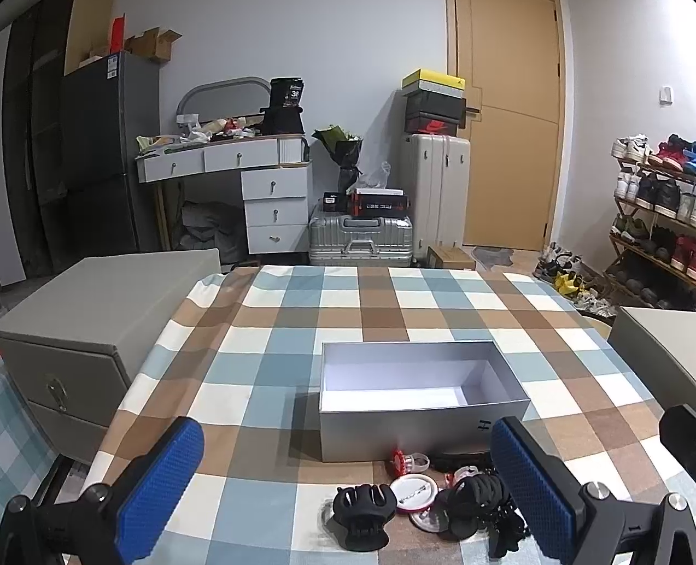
How far off is the spot at (327,387) from whoever took this picture?
Options: 20.9 cm | 34.2 cm
34.2 cm
How far from the camera would you say the checked tablecloth at (259,368) is?
Options: 21.6 cm | 12.2 cm | 67.6 cm | 38.2 cm
38.2 cm
What is the direct line distance between the checked tablecloth at (259,368) and the spot at (465,532)?
Options: 113.8 cm | 226.4 cm | 28.7 cm | 57.2 cm
28.7 cm
Depth-wise, which is further back, the spot at (153,336) or the spot at (167,217)?
Options: the spot at (167,217) | the spot at (153,336)
the spot at (167,217)
please estimate depth for the spot at (431,117)
Options: 158.3 cm | 314.1 cm | 79.8 cm | 40.2 cm
158.3 cm
